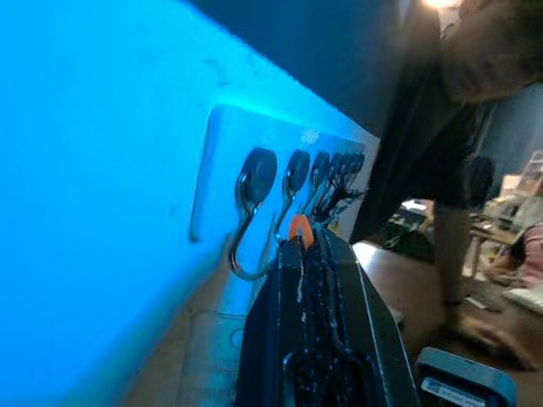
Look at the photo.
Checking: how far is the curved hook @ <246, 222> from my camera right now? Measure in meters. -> ~0.114 m.
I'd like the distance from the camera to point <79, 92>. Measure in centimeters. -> ~5.8 cm.
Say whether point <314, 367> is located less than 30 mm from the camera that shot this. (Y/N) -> N.
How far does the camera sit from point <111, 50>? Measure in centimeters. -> ~6.0 cm.
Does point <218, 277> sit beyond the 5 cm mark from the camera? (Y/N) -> Y.
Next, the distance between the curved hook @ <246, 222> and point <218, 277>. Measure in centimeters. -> ~2.1 cm.
